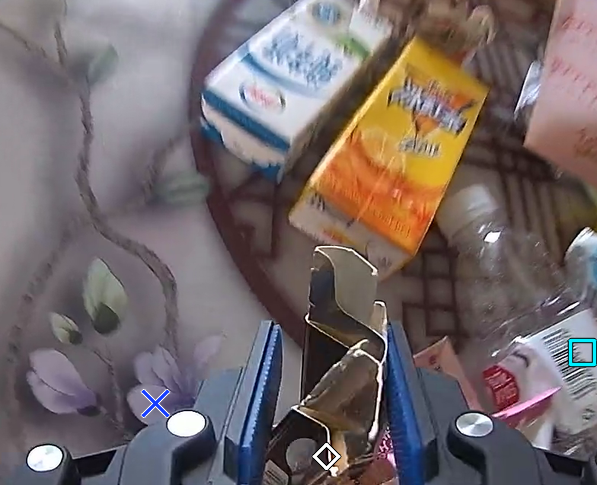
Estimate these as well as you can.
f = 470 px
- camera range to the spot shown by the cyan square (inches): 7
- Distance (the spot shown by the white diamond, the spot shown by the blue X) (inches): 4
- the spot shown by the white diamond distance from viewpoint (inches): 4
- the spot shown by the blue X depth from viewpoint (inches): 7
